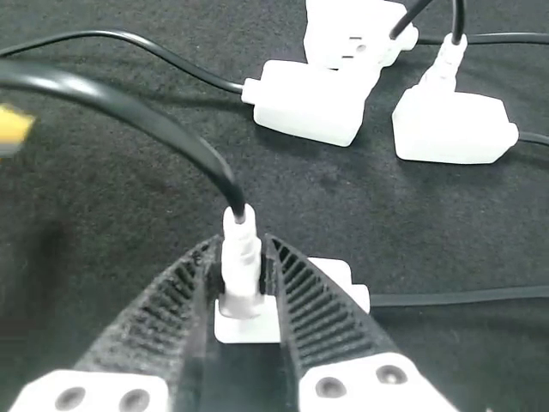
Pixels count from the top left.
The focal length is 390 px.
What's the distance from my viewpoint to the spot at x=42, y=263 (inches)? 6.1 inches
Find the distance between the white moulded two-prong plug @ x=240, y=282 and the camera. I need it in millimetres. 112 millimetres
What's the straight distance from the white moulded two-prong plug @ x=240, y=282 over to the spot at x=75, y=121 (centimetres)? 12.2 centimetres
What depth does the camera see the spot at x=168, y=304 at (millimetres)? 94 millimetres
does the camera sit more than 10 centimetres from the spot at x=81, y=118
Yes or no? yes
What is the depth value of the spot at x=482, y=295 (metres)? 0.164 metres
